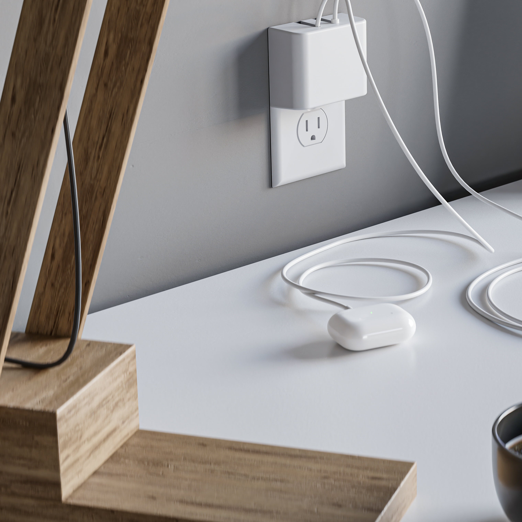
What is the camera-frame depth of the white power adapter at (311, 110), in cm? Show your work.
Edges: (312, 19), (315, 176)
True span across the line of sight ≈ 10.6 cm
Span in the image = √((315 - 312)² + (176 - 19)²) = 157 px
Focal length ≈ 2360 px
Depth = focal length × true span / span in the image = 2360 × 10.6 / 157 = 159.3 cm
